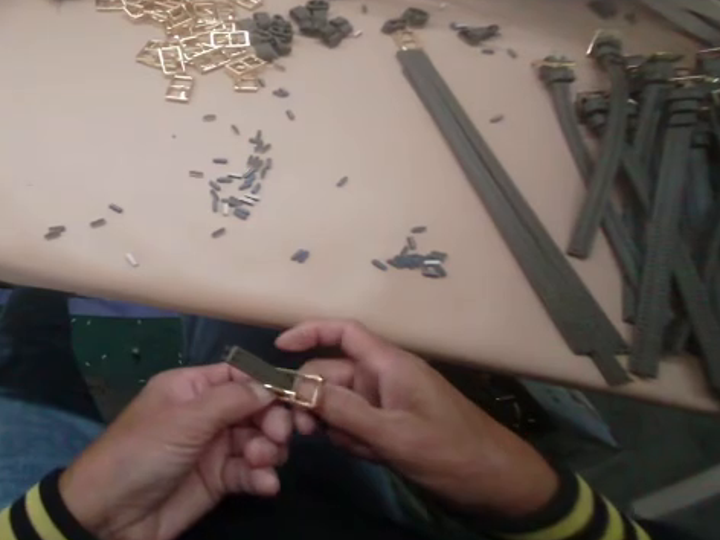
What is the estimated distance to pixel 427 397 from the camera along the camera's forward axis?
251 mm

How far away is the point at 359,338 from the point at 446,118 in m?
0.226

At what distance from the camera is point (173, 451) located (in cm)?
21.1

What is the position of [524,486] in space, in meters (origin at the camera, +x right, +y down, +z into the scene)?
(0.055, 0.108, 0.251)

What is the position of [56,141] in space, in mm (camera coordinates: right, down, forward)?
(-203, -111, 274)

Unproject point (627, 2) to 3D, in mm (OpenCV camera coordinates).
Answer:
(230, -316, 467)

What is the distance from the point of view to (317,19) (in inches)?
14.14

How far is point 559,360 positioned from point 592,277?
7.2 centimetres

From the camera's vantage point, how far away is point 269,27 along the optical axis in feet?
1.135

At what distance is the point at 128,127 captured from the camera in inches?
11.52

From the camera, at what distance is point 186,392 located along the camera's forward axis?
0.244 m

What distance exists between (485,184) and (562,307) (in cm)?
10.7

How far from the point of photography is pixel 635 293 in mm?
364

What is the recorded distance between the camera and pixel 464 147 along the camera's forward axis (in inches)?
14.47

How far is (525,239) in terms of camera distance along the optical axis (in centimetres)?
35.9
